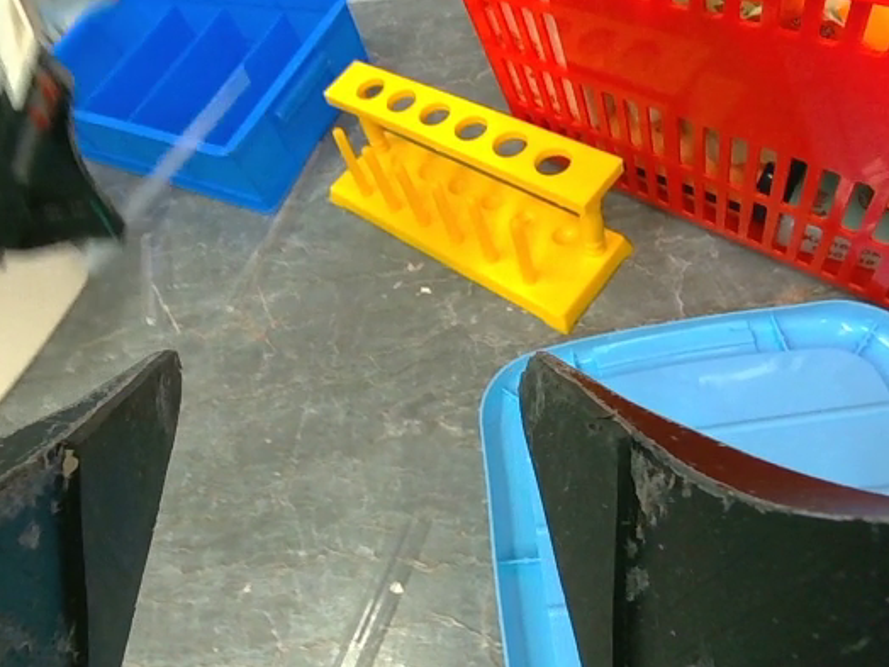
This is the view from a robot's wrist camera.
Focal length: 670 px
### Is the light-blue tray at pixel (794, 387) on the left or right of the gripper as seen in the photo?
Right

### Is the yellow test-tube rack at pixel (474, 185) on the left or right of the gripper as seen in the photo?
Right

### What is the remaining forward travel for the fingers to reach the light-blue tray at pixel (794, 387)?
Approx. 0.103 m

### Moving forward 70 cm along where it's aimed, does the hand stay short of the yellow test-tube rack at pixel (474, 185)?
Nope

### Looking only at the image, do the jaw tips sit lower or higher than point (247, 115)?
Lower

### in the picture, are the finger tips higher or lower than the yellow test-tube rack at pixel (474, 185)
Lower

